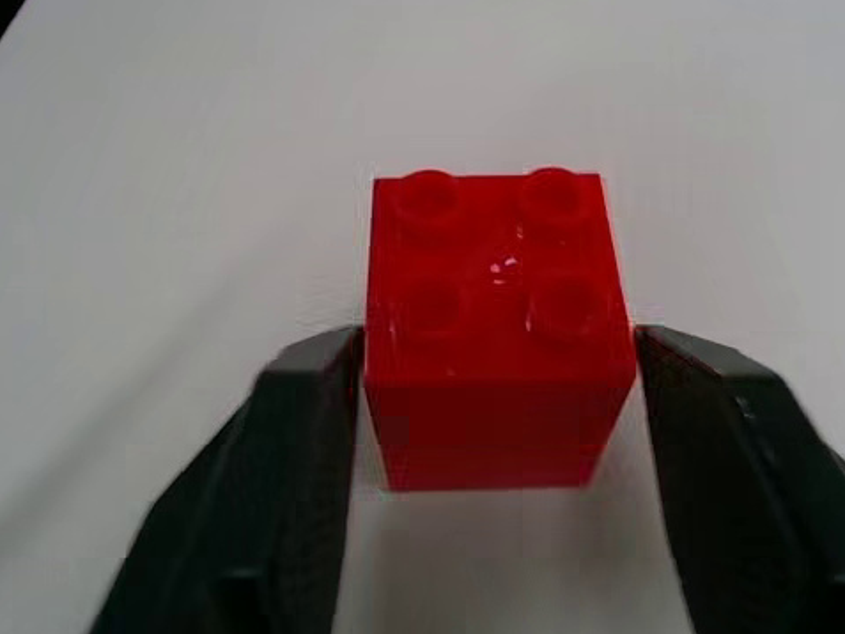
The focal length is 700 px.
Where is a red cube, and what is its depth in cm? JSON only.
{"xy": [498, 332], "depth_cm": 8.7}
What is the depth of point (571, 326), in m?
0.085
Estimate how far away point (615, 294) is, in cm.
9.0
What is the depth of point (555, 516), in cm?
10.1
